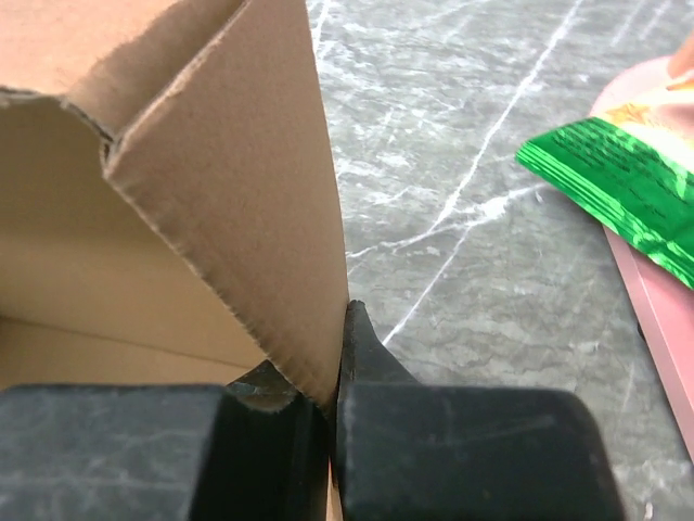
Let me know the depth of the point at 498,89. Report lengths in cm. Approximately 33 cm.
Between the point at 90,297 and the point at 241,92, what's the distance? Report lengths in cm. Approximately 19 cm.
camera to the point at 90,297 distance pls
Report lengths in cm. Approximately 21 cm.
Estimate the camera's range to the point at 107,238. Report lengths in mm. Approximately 162 mm.
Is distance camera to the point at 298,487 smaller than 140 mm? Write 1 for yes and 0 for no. 1
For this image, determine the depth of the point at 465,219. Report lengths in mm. Approximately 284 mm.
